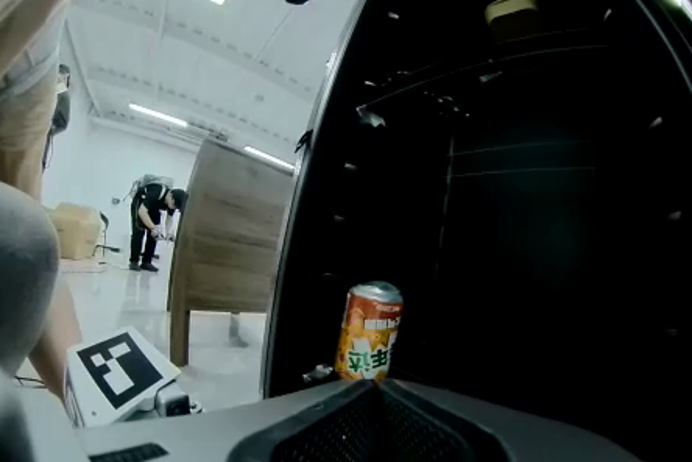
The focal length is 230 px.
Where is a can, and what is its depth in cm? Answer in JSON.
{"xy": [373, 312], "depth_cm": 22.8}
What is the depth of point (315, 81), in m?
3.040
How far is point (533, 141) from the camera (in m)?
0.342
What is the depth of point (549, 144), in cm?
32.4
